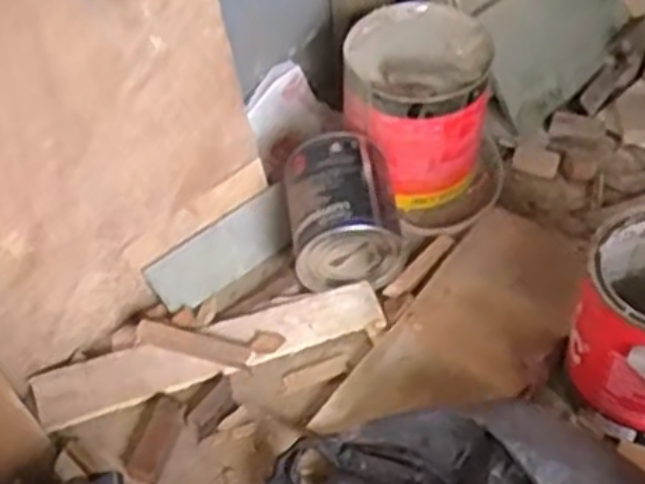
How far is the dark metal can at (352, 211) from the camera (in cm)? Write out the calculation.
Endpoints: (342, 130), (342, 286)
Actual span ≈ 16.1 cm
Span in pixels = 286 − 130 = 156 px
Focal length ≈ 920 px
Depth = focal length × actual span / span in pixels = 920 × 16.1 / 156 = 94.9 cm
